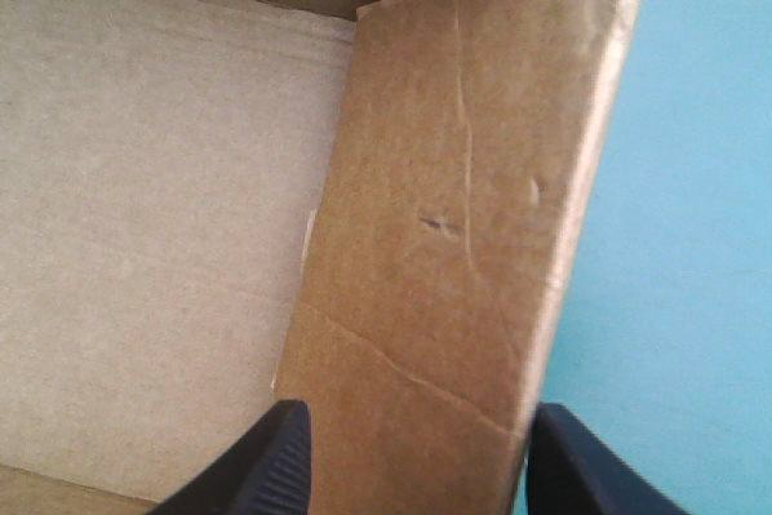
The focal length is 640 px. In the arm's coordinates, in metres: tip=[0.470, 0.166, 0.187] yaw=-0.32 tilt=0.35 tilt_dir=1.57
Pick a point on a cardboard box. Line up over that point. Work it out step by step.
Cardboard box: at (168, 128)
Spot straight below the gripper: (422, 436)
Gap right in the picture ≈ -0.097 m
Gap up in the picture ≈ 0.079 m
Picture right, in the arm's axes = (cos(yaw), sin(yaw)) = (cos(-0.32), sin(-0.32)) = (0.949, -0.315)
Picture up, in the arm's axes = (-sin(yaw), cos(yaw)) = (0.315, 0.949)
Move = gap right × picture right + gap up × picture up = -0.097 × (0.949, -0.315) + 0.079 × (0.315, 0.949) = (-0.067, 0.106) m
Goal = tip + move = (0.470, 0.166) + (-0.067, 0.106) = (0.403, 0.272) m
Distance to move = √((-0.067)² + 0.106²) = 0.125 m
Already lined up (within 0.02 m)? 0.125 ≥ 0.02, so no
